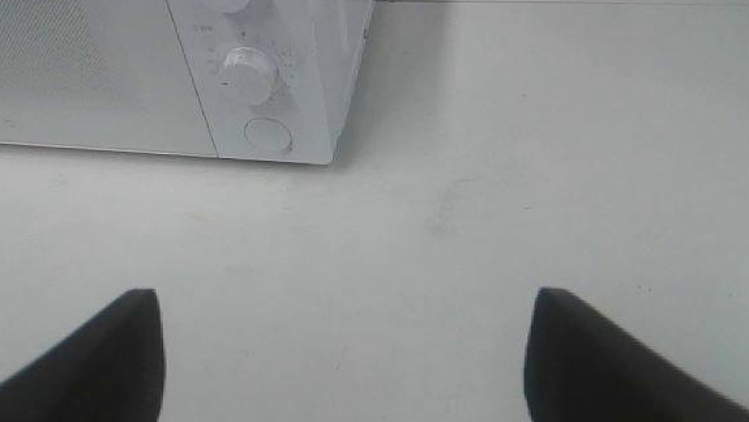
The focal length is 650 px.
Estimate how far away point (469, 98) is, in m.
0.560
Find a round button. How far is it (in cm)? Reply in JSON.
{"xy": [269, 133], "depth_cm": 48.5}
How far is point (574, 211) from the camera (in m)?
0.468
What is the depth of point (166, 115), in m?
0.490
